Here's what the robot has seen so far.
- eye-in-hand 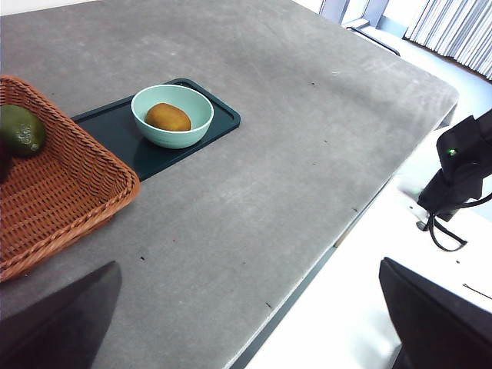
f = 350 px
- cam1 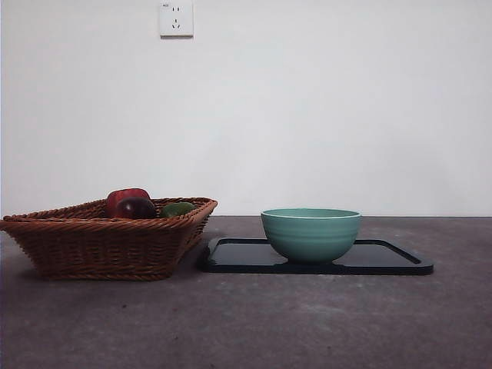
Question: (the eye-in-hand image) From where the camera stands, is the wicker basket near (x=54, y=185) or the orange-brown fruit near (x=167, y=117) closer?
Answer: The wicker basket is nearer the lens.

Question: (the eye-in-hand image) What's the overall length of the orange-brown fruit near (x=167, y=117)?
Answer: It comes to about 7 cm.

